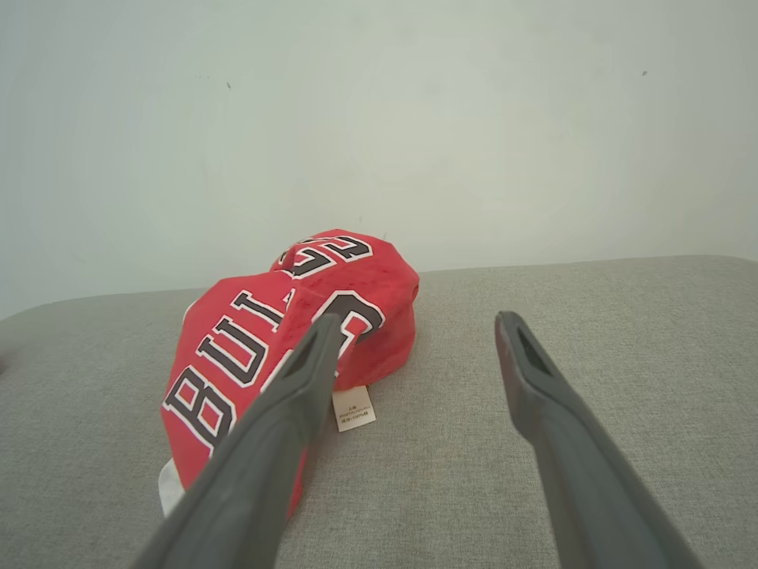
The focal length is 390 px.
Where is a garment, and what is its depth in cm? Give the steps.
Position in the image: (341, 273)
Opposite edges: (161, 408), (410, 267)
Apparent size = sqrt((410 - 161)^2 + (408 - 267)^2) = 286 px
Real size: about 17.3 cm
Distance = focal length * real size / apparent size = 390 * 17.3 / 286 = 23.6 cm
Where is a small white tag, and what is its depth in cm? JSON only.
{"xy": [352, 404], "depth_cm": 27.9}
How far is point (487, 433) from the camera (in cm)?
24.8
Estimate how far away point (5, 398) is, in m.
0.33
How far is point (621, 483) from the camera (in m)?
0.06
